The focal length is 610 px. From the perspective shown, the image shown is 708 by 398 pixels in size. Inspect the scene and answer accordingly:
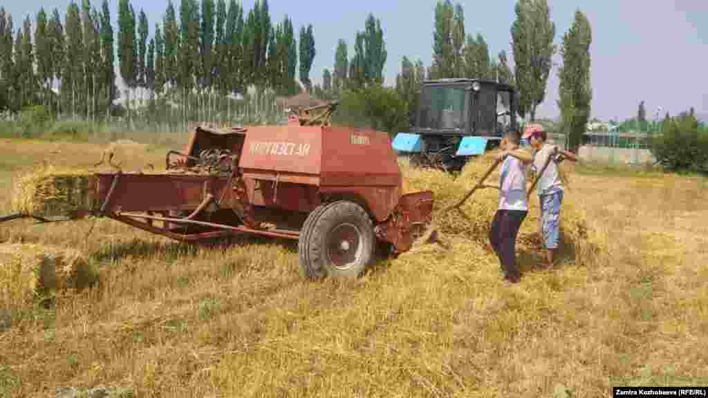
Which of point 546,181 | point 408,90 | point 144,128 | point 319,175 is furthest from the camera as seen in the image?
point 408,90

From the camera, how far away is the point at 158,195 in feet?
17.1

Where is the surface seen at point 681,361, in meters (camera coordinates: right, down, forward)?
(2.03, 1.01, 3.79)

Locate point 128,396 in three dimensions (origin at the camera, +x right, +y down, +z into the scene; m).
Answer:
(-1.11, 0.98, 3.02)

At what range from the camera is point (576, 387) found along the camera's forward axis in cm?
333

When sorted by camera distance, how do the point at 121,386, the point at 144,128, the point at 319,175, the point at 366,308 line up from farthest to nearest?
1. the point at 144,128
2. the point at 319,175
3. the point at 366,308
4. the point at 121,386

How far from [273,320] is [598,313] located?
2.48 m

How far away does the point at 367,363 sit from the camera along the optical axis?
3.42 metres

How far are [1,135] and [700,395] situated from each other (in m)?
32.6

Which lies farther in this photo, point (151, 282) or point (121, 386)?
point (151, 282)

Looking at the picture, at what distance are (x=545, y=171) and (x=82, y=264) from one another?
4.41 metres

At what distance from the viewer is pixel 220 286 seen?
4996 millimetres

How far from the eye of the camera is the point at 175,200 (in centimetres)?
536

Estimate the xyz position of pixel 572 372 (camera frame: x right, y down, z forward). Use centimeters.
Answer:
(125, 99, 350)

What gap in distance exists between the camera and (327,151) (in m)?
5.38

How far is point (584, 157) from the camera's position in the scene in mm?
32625

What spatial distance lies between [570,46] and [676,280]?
29918mm

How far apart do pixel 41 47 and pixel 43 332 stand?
37.3 m

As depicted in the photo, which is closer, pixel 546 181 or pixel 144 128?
pixel 546 181

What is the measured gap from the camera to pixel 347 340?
3762 mm

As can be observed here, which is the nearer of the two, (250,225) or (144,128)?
(250,225)

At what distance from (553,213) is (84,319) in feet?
14.6

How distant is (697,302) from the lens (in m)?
5.05
